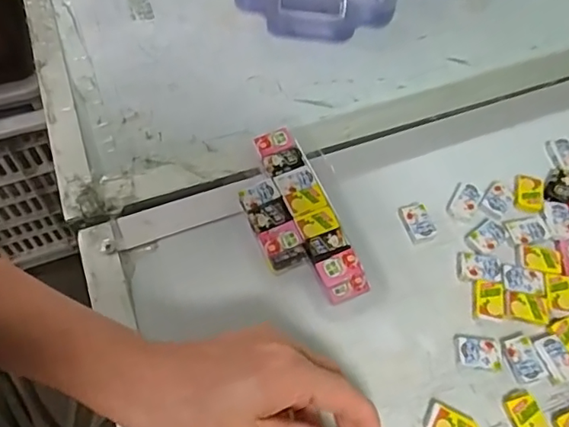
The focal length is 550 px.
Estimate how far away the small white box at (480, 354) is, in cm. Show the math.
Endpoints: (456, 350), (500, 355)
True size ≈ 2.7 cm
Size in pixels = √((500 - 456)² + (355 - 350)²) = 44 px
Distance from the camera = focal length · true size / size in pixels = 550 · 2.7 / 44 = 33.8 cm
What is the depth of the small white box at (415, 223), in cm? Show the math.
Endpoints: (409, 204), (427, 240)
True size ≈ 2.8 cm
Size in pixels = √((427 - 409)² + (240 - 204)²) = 40 px
Distance from the camera = focal length · true size / size in pixels = 550 · 2.8 / 40 = 38.5 cm
